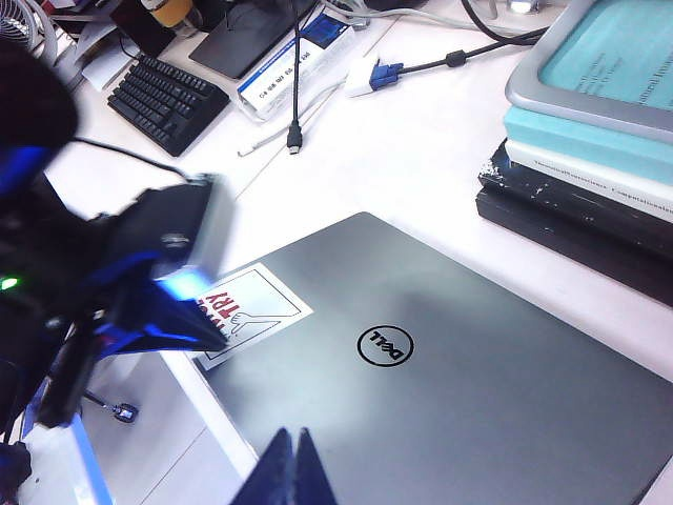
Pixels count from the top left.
<question>How far ahead along the tool axis is the white red-lettered sticker from the TCP?
A) 26.3cm
B) 15.5cm</question>
<answer>A</answer>
<question>How far sideways must you move the gripper to be aligned with the white red-lettered sticker?
A) 6.6cm to the left
B) 6.6cm to the right</question>
<answer>A</answer>
